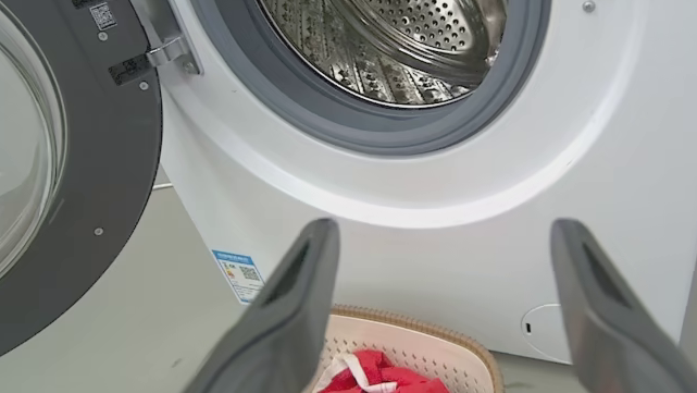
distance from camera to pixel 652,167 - 41 cm
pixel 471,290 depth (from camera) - 60 cm
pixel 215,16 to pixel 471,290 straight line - 39 cm
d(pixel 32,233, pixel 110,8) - 21 cm
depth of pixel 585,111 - 42 cm
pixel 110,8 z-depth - 52 cm
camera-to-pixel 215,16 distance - 55 cm
